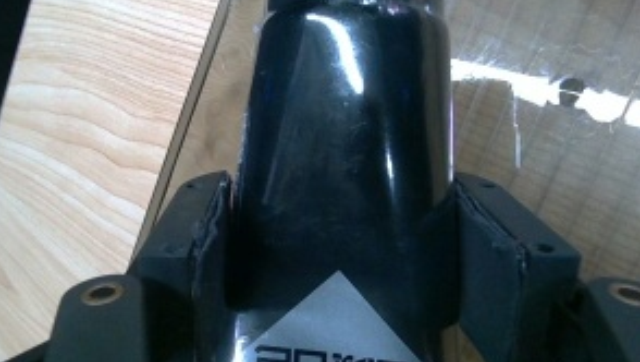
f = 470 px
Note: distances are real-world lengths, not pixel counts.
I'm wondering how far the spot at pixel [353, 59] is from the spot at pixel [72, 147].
About 0.232 m.
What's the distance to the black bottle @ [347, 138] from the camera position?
0.080 m.
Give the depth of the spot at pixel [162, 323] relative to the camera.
Depth: 0.070 m.
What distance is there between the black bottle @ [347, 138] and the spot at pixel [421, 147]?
roughly 0.013 m
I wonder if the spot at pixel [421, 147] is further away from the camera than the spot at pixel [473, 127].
No
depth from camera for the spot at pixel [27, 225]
Close to 0.278 m.
